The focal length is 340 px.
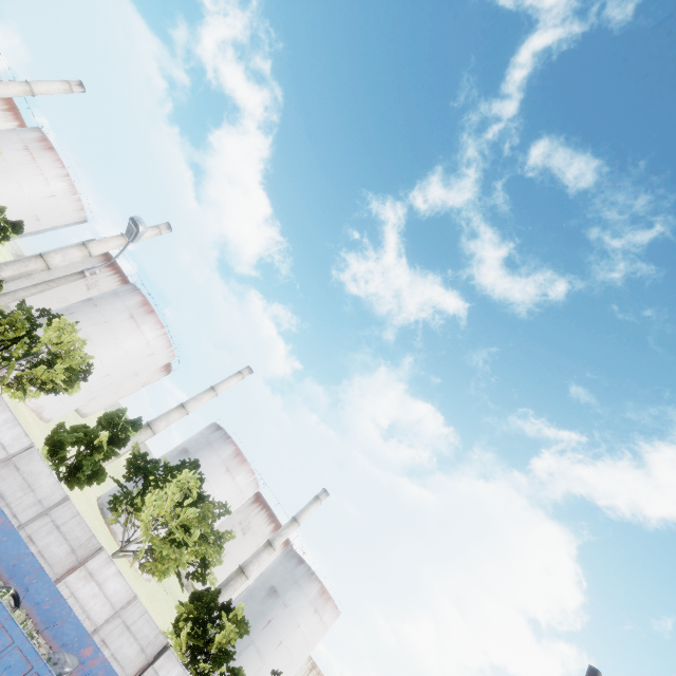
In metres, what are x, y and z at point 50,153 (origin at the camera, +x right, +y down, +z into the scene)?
(-38.35, -24.56, 45.03)

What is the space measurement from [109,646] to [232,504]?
1346 inches

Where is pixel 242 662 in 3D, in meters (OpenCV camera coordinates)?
(-12.65, 42.97, 44.72)

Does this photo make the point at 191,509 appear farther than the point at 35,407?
No

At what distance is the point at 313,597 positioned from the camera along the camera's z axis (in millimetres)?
50594

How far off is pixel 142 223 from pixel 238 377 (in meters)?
45.8

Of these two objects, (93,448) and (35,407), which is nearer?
(93,448)

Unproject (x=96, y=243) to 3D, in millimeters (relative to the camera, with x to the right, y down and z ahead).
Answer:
(-32356, -12673, 45312)

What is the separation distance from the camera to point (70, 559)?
16.1 meters

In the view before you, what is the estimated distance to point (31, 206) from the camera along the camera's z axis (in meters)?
45.1

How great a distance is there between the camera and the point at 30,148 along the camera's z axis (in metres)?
44.0

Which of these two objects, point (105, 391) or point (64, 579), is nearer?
point (64, 579)

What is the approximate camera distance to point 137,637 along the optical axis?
1684cm

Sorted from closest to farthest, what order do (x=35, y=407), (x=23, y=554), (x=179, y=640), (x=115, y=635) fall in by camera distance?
(x=23, y=554)
(x=115, y=635)
(x=179, y=640)
(x=35, y=407)

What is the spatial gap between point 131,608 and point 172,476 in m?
6.93

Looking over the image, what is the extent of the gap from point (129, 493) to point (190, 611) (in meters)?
7.75

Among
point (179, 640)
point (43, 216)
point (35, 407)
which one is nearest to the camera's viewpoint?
point (179, 640)

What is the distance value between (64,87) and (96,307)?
109 ft

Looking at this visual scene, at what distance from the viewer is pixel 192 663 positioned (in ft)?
61.0

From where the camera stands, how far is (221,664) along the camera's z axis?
60.2 feet

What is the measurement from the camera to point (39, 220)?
46.9 metres

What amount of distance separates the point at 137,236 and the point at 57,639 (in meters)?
16.4

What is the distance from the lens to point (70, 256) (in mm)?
43531
